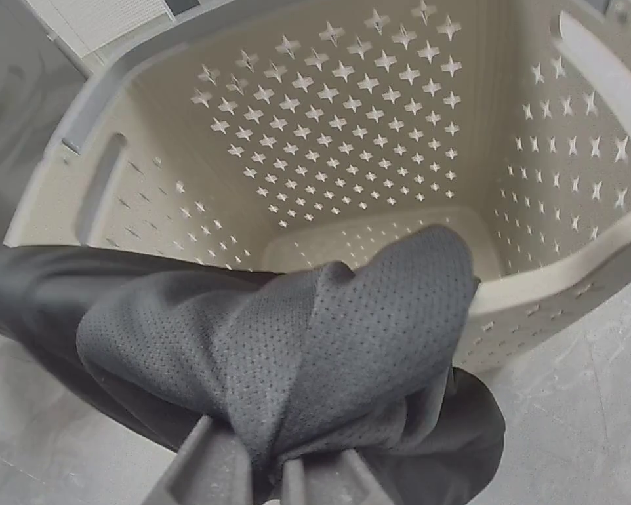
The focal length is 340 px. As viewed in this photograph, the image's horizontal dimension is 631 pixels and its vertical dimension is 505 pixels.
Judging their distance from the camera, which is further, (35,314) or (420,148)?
(420,148)

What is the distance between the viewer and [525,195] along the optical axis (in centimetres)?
31.2

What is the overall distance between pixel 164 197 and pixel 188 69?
129 millimetres

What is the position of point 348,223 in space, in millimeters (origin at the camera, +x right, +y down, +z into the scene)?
(50, -43, 511)

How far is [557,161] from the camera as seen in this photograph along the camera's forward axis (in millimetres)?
241

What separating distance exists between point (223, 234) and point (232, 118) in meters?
0.150

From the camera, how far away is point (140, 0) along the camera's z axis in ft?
1.941

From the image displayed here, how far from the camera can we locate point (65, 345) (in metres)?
0.119

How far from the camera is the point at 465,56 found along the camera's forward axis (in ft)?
0.864

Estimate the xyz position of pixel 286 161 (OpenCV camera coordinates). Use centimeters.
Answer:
(-3.3, -10.7, 38.9)

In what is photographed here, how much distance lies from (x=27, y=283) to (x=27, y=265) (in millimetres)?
20

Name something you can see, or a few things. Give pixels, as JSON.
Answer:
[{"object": "black garment", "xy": [284, 339]}]

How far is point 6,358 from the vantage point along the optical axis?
57.2 centimetres

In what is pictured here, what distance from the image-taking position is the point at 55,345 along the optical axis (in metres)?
0.120

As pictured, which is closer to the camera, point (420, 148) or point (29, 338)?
point (29, 338)

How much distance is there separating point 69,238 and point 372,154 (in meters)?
0.320

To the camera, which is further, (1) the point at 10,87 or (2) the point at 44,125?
(2) the point at 44,125

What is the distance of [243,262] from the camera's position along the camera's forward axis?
465mm
